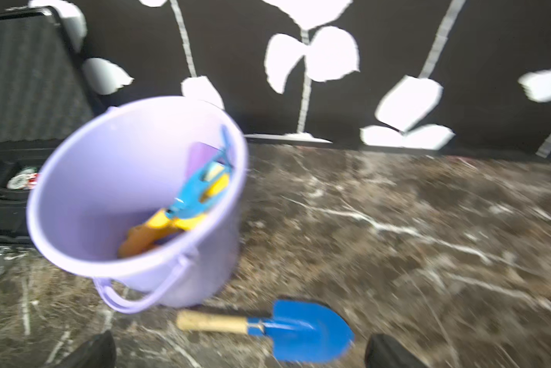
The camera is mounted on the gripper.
<question>If the wooden handle at (190, 320) were packed so it is in the same image column as the blue trowel at (311, 335), would that mean pushing it right?</question>
<answer>yes</answer>
<question>If the blue trowel at (311, 335) tows the wooden handle at (190, 320) behind it, which way is the pair heading in the image, left or right?</question>
<answer>right</answer>
